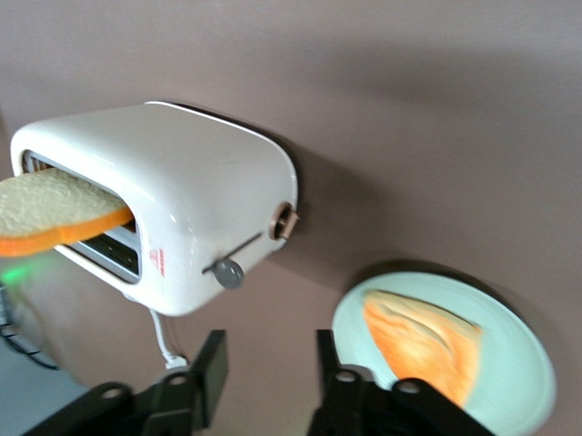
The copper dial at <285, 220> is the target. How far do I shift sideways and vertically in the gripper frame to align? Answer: 0.1cm to the left and 2.8cm up
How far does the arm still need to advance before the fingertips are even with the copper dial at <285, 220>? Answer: Around 18.6cm
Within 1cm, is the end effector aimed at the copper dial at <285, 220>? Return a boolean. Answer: False
